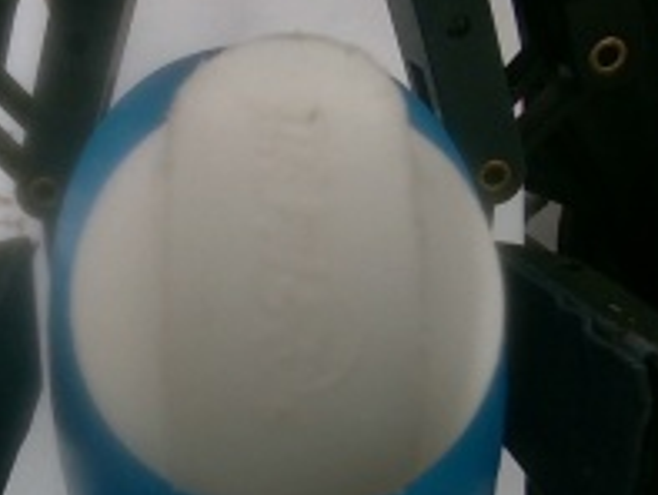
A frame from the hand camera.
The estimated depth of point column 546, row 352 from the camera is 9 cm.
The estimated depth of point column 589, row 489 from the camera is 8 cm.
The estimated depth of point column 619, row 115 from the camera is 49 cm.
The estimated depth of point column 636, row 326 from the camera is 8 cm.
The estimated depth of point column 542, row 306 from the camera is 9 cm.
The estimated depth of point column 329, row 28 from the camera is 35 cm.
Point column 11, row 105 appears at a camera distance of 11 cm.
